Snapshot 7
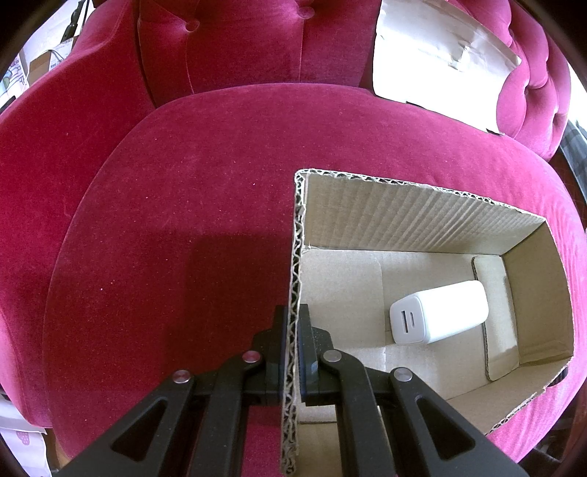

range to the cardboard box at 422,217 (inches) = 6.6
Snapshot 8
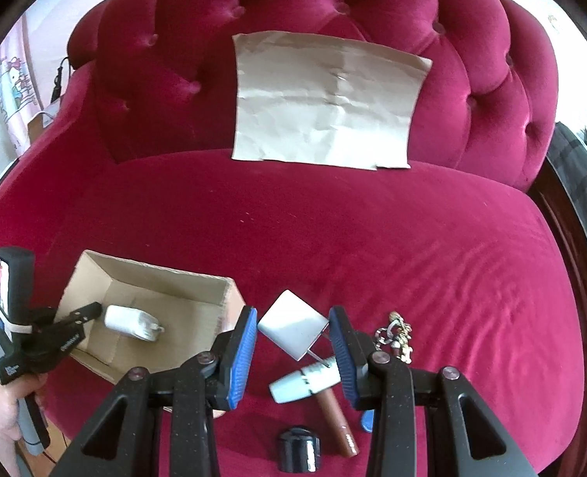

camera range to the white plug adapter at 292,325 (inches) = 4.4
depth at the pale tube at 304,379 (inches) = 7.0
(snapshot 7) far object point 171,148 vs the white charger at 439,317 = point 171,148
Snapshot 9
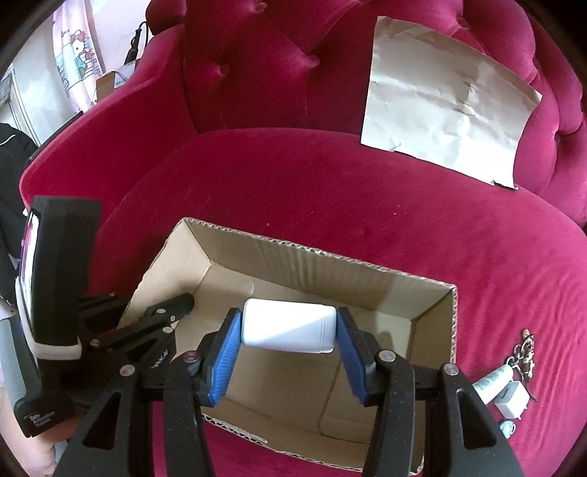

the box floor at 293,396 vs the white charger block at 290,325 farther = box floor
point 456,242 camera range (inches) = 7.9
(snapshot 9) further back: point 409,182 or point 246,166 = point 246,166
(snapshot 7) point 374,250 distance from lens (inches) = 8.2
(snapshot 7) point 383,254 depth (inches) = 8.1
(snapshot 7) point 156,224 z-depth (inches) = 8.2
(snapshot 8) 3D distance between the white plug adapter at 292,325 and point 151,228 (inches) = 11.6
